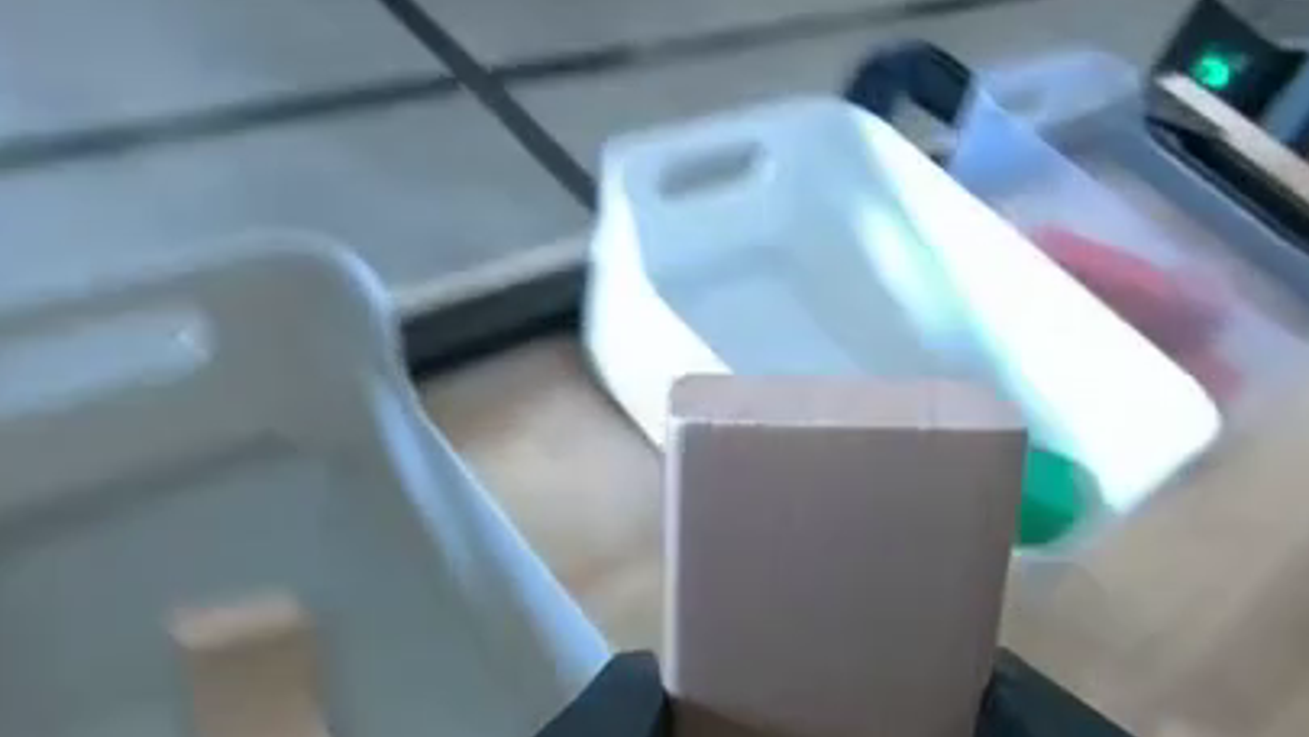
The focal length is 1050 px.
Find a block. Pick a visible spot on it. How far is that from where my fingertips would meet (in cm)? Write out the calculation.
Where the fingertips would meet: at (815, 711), depth ≈ 11.0 cm
Block: at (845, 480), depth ≈ 8.7 cm
Forward = object depth - fingertip depth = 8.7 - 11.0 = -2.3 cm
Right of the fingertips ≈ 0.0 cm
Down from the fingertips ≈ -2.3 cm
Distance = √(forward² + right² + down²) = √((-2.3)² + 0.0² + (-2.3)²) = 3.3 cm
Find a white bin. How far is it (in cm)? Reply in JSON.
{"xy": [69, 467], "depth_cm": 27.4}
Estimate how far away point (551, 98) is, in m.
2.159
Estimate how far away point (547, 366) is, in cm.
38.7
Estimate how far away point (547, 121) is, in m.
2.101
